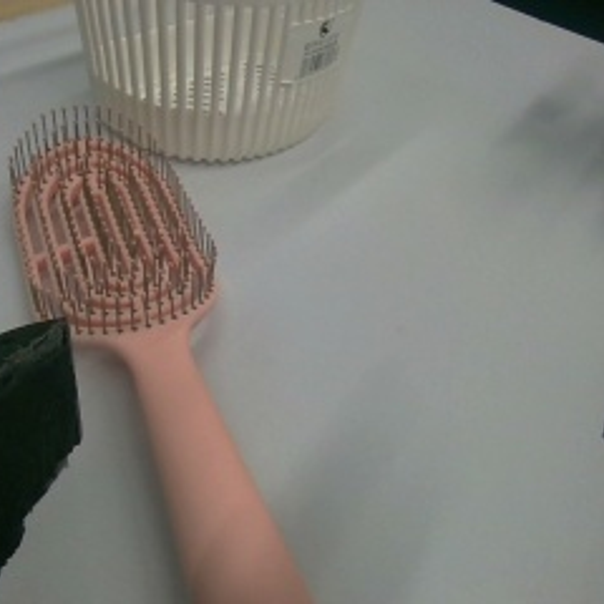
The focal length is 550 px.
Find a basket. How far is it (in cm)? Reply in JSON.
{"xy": [217, 71], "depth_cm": 24.4}
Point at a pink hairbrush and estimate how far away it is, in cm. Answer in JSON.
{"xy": [119, 252], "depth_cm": 22.1}
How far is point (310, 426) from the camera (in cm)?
19.5
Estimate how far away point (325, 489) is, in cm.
18.0
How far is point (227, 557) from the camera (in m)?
0.14
